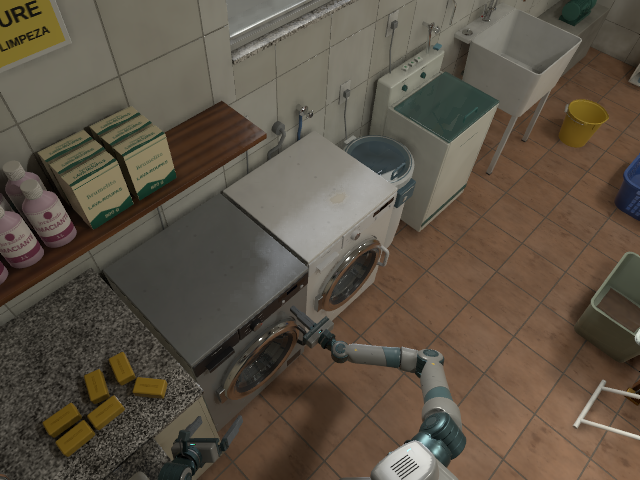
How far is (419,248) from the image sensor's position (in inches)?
126.24

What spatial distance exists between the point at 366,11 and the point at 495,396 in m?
2.04

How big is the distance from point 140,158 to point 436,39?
7.049 feet

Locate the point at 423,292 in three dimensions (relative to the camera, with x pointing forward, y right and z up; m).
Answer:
(3.014, 0.619, -0.314)

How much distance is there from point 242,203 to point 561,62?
2.22 metres

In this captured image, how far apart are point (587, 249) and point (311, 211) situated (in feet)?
6.72

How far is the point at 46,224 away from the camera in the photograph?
1.44m

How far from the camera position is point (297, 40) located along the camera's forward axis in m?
2.10

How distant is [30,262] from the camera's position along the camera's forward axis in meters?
1.48

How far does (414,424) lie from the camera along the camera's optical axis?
8.365 feet

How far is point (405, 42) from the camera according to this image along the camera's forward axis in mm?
2766

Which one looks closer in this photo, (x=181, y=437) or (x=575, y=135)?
(x=181, y=437)

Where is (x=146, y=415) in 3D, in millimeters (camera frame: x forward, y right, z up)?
(1659, -571, -578)

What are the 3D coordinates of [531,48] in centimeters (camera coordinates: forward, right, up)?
(341.5, 143.3, 129.7)

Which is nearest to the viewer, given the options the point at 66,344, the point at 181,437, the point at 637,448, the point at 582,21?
the point at 181,437

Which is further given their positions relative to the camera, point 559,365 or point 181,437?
point 559,365

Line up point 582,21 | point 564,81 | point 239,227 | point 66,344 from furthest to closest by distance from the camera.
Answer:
point 564,81, point 582,21, point 239,227, point 66,344

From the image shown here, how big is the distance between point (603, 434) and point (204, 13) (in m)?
2.67

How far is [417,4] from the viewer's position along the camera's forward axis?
103.35 inches

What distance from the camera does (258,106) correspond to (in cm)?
216.5

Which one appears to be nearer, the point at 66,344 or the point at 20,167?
the point at 20,167

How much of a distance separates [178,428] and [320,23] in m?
1.71

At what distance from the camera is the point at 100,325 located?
184.2 cm
